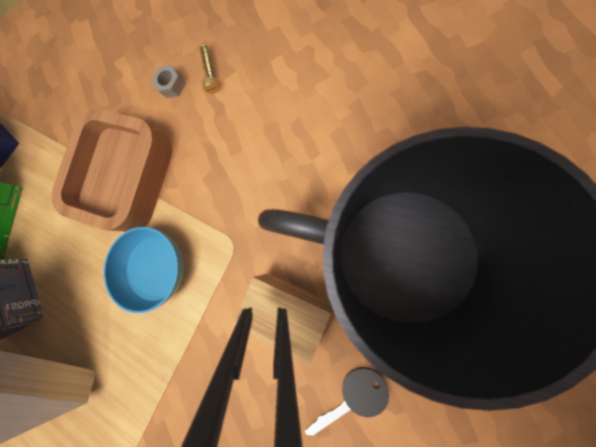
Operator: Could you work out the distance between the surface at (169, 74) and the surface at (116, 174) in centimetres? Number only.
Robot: 9
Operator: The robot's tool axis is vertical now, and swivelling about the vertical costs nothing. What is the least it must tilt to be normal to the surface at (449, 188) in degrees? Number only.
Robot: 90
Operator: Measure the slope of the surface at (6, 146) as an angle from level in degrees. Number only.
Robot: 90
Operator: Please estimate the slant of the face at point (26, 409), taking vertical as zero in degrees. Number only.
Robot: 34
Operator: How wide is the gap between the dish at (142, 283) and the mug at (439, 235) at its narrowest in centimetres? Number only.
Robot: 7
